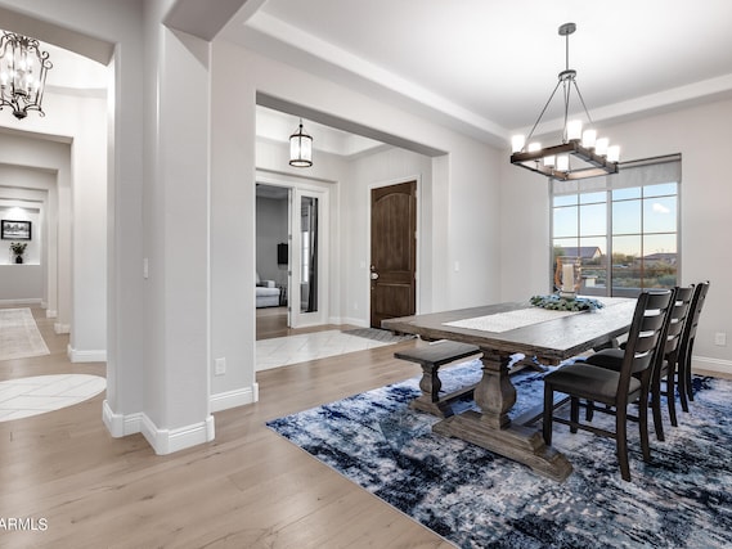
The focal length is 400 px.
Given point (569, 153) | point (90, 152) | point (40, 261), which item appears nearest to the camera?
point (569, 153)

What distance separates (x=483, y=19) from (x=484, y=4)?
18 centimetres

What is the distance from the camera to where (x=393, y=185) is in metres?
6.32

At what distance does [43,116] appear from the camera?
417 cm

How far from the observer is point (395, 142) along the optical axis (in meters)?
4.42

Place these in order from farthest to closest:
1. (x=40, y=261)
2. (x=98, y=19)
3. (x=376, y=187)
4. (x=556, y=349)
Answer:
(x=40, y=261) > (x=376, y=187) > (x=98, y=19) > (x=556, y=349)

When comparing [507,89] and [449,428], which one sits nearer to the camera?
[449,428]

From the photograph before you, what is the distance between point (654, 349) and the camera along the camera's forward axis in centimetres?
222

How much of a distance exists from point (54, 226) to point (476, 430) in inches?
321

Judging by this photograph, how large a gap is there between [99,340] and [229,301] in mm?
2499

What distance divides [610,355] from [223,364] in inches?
106

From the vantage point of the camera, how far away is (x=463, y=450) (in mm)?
2272

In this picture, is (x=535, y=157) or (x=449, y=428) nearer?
(x=449, y=428)

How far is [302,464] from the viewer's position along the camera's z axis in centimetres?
212

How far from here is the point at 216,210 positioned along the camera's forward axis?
2898mm

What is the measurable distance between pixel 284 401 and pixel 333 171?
4561mm

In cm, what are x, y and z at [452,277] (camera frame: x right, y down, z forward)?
(107, 3, 490)

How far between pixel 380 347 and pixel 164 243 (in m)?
3.28

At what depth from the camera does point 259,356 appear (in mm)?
4514

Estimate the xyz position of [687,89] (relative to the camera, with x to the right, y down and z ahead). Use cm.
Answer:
(325, -187, 399)

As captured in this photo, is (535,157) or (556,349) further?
(535,157)

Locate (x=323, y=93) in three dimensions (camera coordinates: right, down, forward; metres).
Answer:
(-0.38, -1.63, 3.58)

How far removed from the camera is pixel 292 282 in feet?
21.2
